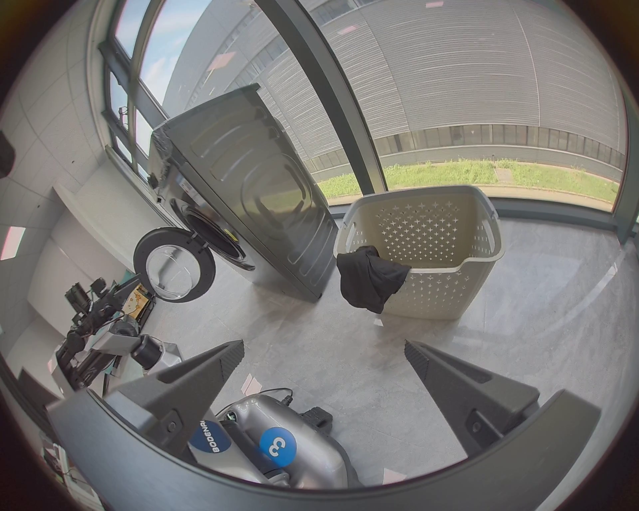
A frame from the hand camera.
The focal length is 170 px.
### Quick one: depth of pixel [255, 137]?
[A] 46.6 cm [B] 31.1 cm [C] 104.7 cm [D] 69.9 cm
A

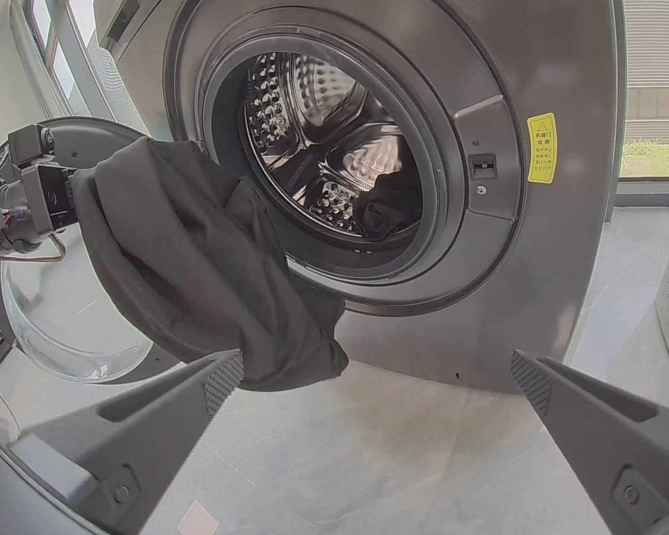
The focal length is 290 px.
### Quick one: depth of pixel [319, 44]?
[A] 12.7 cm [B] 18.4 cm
B

